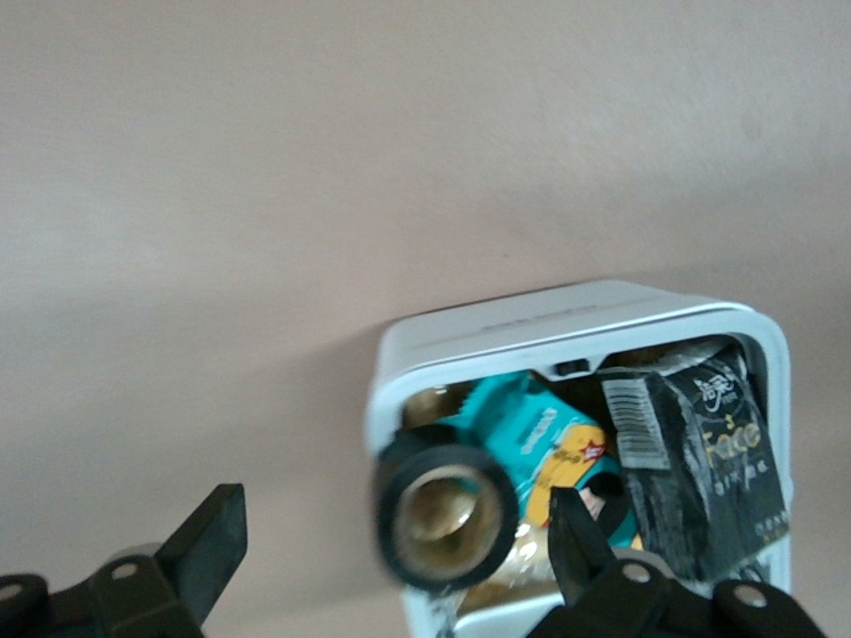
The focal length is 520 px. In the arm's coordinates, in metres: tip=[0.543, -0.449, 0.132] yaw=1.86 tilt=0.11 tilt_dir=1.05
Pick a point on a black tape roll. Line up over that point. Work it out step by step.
Black tape roll: at (439, 545)
Where the gripper would land: (397, 518)
Gap right in the image: about 0.014 m
Gap up in the image: about -0.016 m
Image right, in the arm's axes = (cos(yaw), sin(yaw)) = (cos(1.86), sin(1.86)) = (-0.285, 0.958)
Image up, in the arm's axes = (-sin(yaw), cos(yaw)) = (-0.958, -0.285)
Move = gap right * image right + gap up * image up = 0.014 * (-0.285, 0.958) + (-0.016) * (-0.958, -0.285) = (0.011, 0.018) m
New position = tip + move = (0.543, -0.449) + (0.011, 0.018) = (0.554, -0.431) m
Length of the move = sqrt(0.011^2 + 0.018^2) = 0.021 m
Lined up to begin with (within 0.02 m)? 0.021 >= 0.02, so no
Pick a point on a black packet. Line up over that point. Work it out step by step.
Black packet: at (698, 464)
Where the gripper would land: (397, 518)
Gap right in the image: about 0.102 m
Gap up in the image: about 0.011 m
Image right, in the arm's axes = (cos(yaw), sin(yaw)) = (cos(1.86), sin(1.86)) = (-0.285, 0.958)
Image up, in the arm's axes = (-sin(yaw), cos(yaw)) = (-0.958, -0.285)
Move = gap right * image right + gap up * image up = 0.102 * (-0.285, 0.958) + 0.011 * (-0.958, -0.285) = (-0.040, 0.095) m
New position = tip + move = (0.543, -0.449) + (-0.040, 0.095) = (0.503, -0.354) m
Length of the move = sqrt((-0.040)^2 + 0.095^2) = 0.103 m
Lined up to begin with (within 0.02 m)? 0.103 >= 0.02, so no
